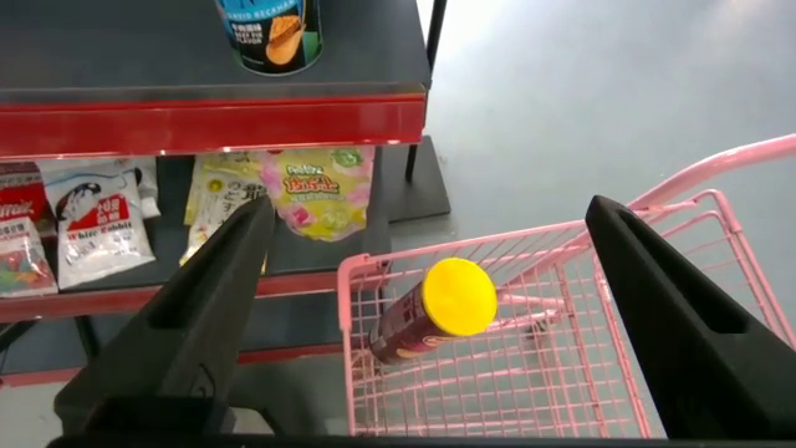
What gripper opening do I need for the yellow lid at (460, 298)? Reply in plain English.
The real width of the yellow lid at (460, 298) is roughly 6.3 centimetres.
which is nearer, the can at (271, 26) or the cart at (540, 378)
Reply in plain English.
When the can at (271, 26) and the cart at (540, 378) are compared by distance to the camera, the closer is the can.
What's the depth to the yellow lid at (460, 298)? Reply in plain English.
The distance from the camera to the yellow lid at (460, 298) is 34.2 centimetres.
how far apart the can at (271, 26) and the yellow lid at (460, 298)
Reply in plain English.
The yellow lid at (460, 298) lies at a distance from the can at (271, 26) of about 24.2 centimetres.
